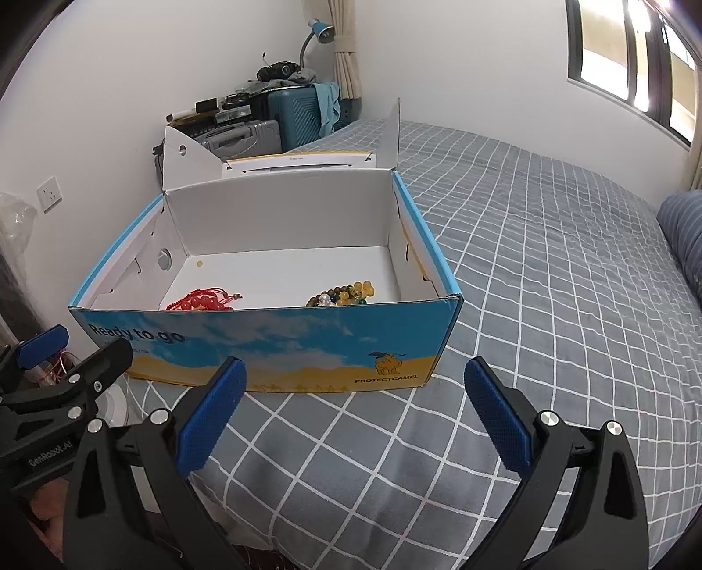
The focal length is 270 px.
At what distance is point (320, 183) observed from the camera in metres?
0.327

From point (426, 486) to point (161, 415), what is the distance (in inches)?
7.48

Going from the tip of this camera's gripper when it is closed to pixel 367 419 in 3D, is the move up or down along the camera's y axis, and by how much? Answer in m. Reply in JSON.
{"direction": "down", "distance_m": 0.077}

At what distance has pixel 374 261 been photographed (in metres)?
0.371

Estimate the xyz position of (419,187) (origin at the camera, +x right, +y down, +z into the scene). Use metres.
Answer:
(0.150, -0.239, 0.620)

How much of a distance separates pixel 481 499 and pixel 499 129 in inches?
48.71

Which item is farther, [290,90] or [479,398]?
[290,90]

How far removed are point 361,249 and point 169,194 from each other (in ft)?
0.988

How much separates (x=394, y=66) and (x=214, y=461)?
143.9 cm

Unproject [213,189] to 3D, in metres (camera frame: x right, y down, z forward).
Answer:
(-0.198, -0.131, 0.315)

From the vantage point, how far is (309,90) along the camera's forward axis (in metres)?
0.897

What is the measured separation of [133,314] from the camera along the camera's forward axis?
0.478 feet

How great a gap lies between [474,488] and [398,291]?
0.773 ft

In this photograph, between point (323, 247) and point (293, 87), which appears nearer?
point (323, 247)

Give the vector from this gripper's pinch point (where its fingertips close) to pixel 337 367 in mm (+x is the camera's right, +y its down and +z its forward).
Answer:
(-17, 26, 70)

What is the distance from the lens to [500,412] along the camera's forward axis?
7.5 cm

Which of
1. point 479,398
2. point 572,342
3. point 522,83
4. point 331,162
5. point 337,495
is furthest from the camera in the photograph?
point 522,83

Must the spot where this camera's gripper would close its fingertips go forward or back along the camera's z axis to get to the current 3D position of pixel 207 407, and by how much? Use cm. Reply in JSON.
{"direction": "back", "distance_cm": 5.6}

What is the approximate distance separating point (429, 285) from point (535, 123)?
3.695 feet

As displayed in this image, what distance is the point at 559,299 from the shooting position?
31.5 centimetres

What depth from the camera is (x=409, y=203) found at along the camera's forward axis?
0.832 ft

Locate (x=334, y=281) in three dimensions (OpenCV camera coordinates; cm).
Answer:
(-3.0, -0.6, 34.0)

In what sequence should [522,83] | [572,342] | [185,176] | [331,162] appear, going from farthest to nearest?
[522,83]
[331,162]
[185,176]
[572,342]

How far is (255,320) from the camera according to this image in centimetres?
15.5

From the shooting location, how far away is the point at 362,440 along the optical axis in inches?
7.60

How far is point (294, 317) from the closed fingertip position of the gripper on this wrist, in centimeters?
5.0

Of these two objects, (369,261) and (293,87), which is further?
(293,87)
